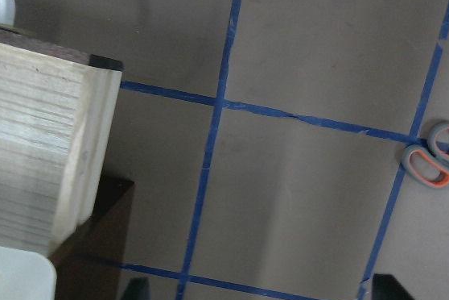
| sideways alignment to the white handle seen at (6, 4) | left: 19 cm |
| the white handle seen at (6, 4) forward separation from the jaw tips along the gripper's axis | 15 cm |
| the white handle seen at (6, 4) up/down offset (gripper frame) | up: 16 cm |
